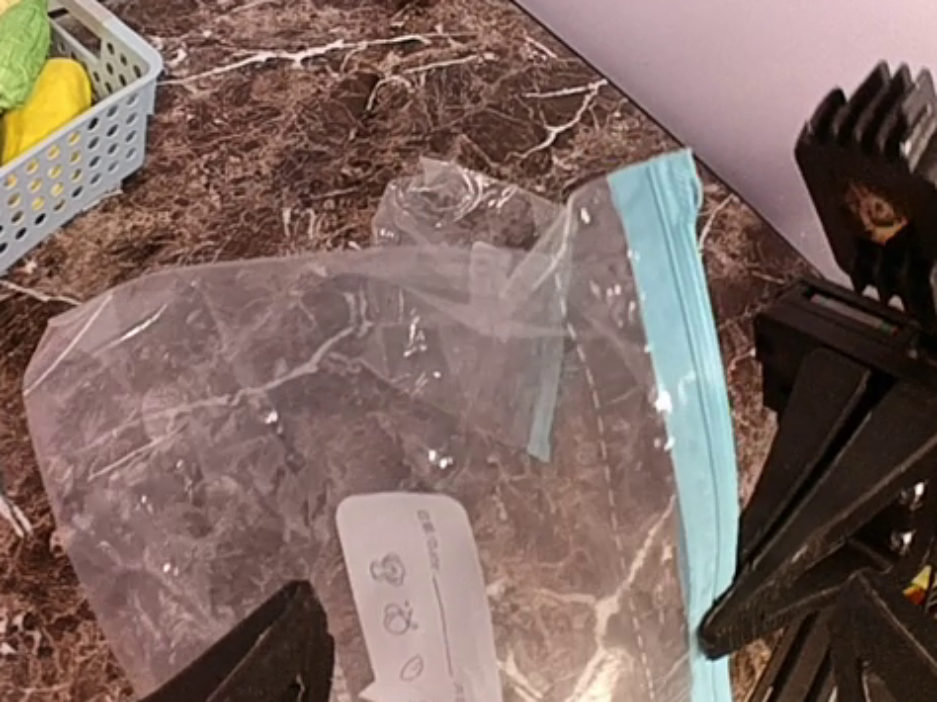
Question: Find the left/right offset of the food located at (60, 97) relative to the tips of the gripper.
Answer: Probably 0.302 meters to the left.

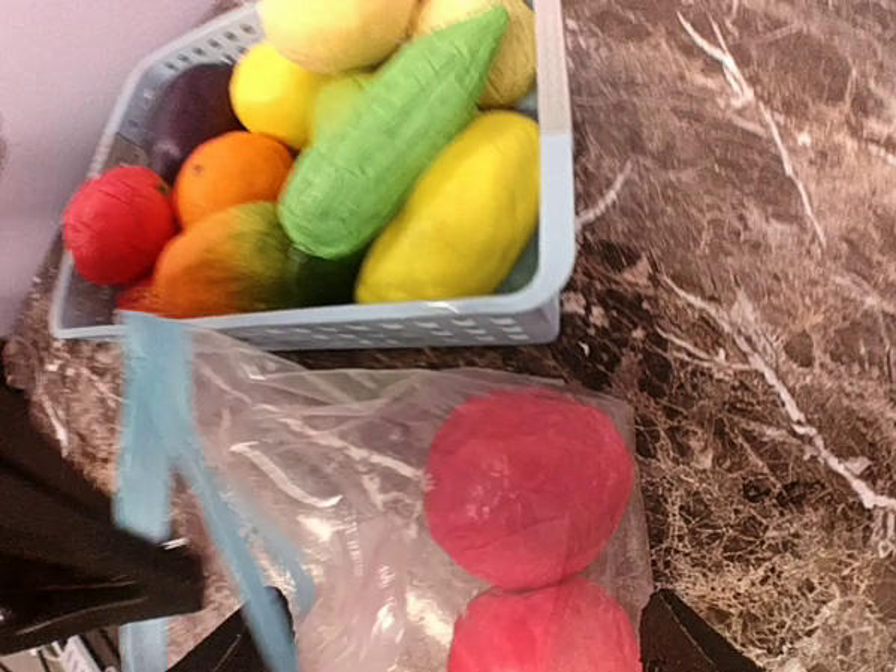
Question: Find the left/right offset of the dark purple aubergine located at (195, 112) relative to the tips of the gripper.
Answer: Probably 0.167 meters to the left.

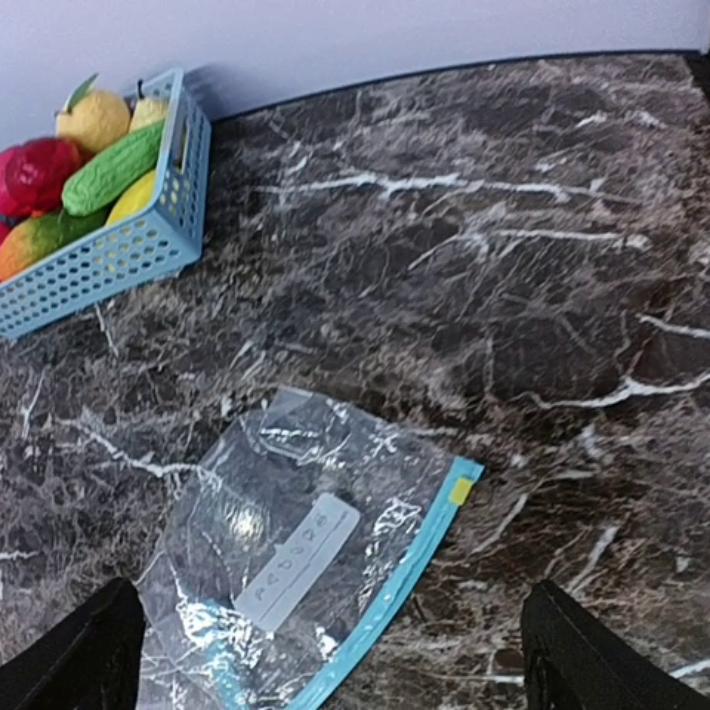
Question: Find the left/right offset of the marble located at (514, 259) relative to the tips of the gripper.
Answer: Probably 0.119 meters to the right.

